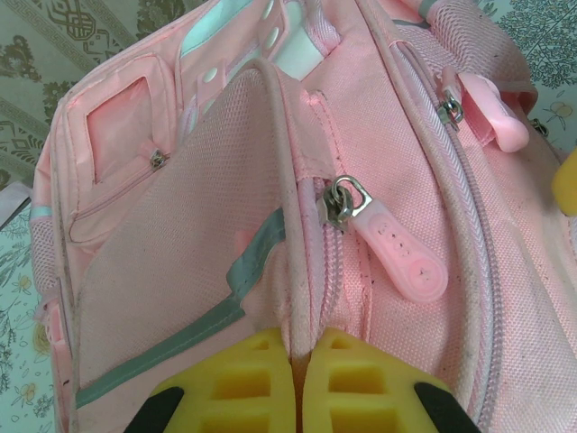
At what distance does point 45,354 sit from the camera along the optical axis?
12.76 inches

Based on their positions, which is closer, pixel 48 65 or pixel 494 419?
pixel 494 419

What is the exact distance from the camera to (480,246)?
95mm

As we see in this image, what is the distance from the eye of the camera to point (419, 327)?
0.299ft

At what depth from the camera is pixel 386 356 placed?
73 mm

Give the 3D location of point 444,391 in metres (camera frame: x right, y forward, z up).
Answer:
(0.027, 0.061, -0.031)

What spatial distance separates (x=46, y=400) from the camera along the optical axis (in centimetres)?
30.7

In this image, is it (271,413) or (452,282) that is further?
(452,282)

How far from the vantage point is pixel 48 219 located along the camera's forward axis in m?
0.314

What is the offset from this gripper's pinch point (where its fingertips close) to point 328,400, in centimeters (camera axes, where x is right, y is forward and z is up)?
(0.4, -3.5, 0.3)

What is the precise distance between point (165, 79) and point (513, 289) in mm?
292

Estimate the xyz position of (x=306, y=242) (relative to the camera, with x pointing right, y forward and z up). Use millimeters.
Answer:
(4, 84, -6)

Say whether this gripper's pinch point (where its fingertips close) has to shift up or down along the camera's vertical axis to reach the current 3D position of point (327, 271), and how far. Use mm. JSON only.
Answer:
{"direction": "up", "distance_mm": 21}

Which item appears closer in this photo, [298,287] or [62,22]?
[298,287]

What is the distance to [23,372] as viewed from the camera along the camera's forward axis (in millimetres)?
324

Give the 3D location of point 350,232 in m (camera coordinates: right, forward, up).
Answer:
(0.016, 0.094, -0.004)

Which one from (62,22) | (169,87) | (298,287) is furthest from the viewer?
(62,22)

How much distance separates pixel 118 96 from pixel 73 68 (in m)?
0.121

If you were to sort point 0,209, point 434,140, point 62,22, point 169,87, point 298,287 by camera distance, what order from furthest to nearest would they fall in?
1. point 0,209
2. point 62,22
3. point 169,87
4. point 434,140
5. point 298,287

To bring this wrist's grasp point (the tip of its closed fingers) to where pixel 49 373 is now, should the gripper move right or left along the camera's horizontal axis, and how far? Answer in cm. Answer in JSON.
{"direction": "left", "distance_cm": 22.2}

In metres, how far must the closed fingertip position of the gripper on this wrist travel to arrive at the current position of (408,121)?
0.082

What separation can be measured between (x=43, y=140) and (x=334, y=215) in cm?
44.3

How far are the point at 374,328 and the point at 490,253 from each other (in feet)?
0.126

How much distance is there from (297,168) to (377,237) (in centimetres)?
2.8

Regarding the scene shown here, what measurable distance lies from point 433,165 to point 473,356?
0.181 feet

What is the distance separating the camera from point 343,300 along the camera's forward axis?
0.090 m

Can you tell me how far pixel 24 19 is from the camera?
32.7 cm
